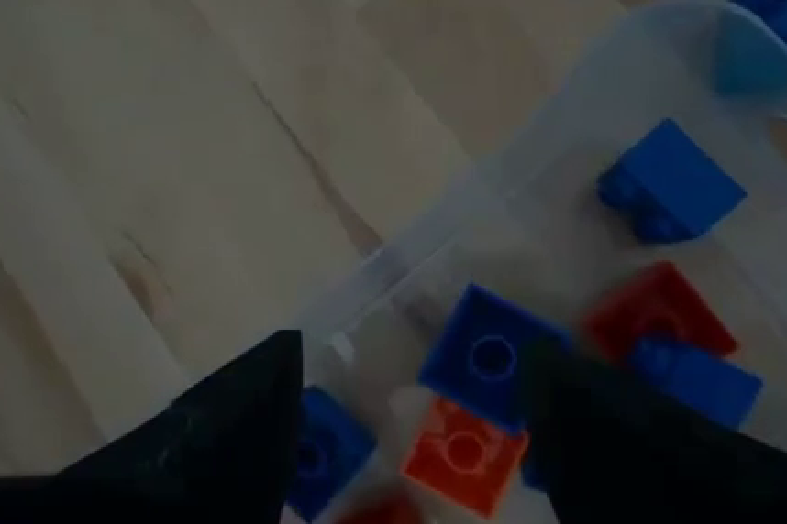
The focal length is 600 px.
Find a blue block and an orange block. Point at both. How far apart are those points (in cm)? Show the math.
Blue block: at (472, 361), depth ≈ 16.9 cm
Orange block: at (463, 460), depth ≈ 19.2 cm
Offset in the image plane ≈ 3.6 cm
Depth offset = 19.2 - 16.9 = 2.3 cm
Total distance = √(offset in the image plane² + depth offset²) = √(3.6² + 2.3²) = 4.3 cm
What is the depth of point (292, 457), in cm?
9.7
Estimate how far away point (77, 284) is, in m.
0.246
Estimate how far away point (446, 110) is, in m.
0.221
